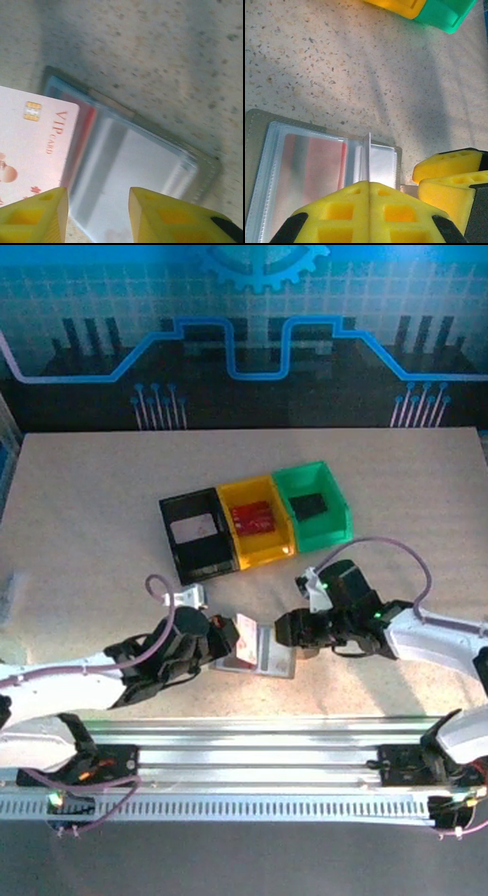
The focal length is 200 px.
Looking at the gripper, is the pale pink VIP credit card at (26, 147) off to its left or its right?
In this image, the pale pink VIP credit card at (26, 147) sits on the gripper's left.
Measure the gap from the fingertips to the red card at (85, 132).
The straight-line distance between the gripper tips and the red card at (85, 132) is 60mm.
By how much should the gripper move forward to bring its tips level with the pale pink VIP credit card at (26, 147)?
In the pointing direction, the distance still to close between the jaws and the pale pink VIP credit card at (26, 147) is 38mm.
